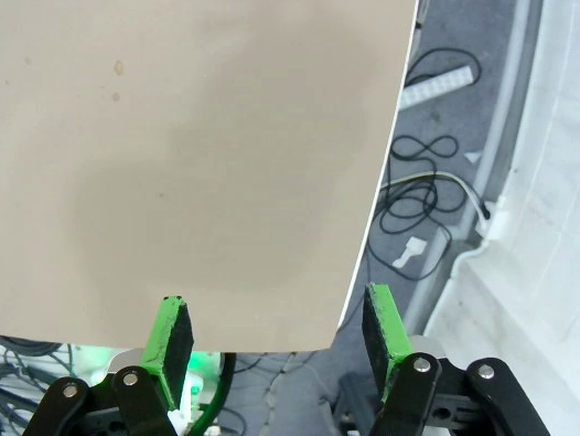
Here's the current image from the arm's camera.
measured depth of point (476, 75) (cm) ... 128.3
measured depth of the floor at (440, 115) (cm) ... 135.6
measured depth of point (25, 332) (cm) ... 35.6
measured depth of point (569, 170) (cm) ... 108.2
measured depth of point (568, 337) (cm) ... 101.6
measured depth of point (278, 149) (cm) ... 31.8
